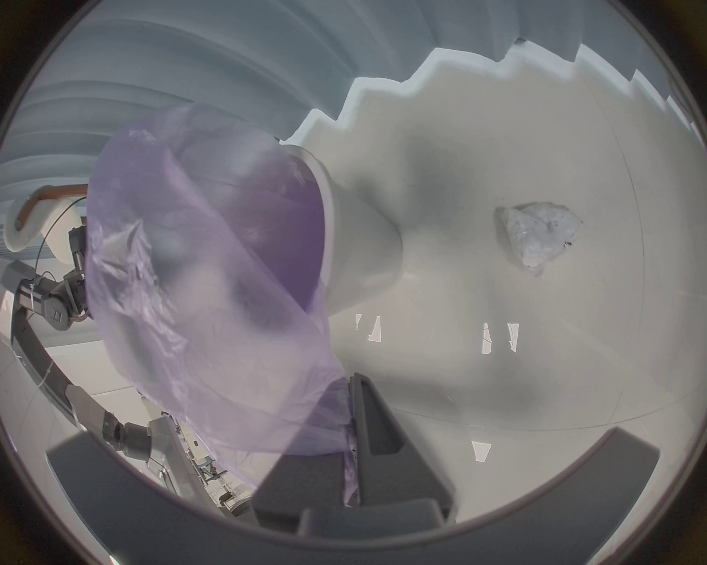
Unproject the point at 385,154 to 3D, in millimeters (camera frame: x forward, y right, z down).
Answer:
(355, 68, -277)

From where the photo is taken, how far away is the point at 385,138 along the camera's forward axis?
0.352 metres

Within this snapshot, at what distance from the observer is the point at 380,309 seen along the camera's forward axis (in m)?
0.386

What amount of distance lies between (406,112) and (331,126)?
0.693 ft

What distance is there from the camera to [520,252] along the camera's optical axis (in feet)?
0.658

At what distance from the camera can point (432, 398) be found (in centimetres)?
33.0

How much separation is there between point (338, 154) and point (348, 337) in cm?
44.7

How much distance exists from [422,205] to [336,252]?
0.261 m

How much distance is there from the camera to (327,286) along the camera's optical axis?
5.81 inches

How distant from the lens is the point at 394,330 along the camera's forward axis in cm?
37.2

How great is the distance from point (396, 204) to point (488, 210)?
0.169 meters

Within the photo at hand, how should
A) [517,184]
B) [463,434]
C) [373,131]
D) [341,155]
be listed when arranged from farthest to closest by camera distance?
1. [341,155]
2. [373,131]
3. [463,434]
4. [517,184]

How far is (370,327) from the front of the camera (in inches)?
15.76

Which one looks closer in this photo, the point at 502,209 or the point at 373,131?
the point at 502,209

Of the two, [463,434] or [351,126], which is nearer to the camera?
[463,434]

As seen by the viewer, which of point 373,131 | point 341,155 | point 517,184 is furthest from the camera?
point 341,155

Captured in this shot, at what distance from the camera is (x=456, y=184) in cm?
28.9

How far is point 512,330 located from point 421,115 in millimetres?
446

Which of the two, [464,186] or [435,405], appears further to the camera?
[435,405]

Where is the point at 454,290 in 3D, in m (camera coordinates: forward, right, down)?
(0.307, 0.175, 0.010)

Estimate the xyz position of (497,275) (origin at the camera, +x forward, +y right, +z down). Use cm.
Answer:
(26.5, 23.5, -1.5)

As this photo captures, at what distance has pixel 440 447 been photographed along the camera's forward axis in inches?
12.43

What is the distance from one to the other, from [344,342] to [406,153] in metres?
0.436
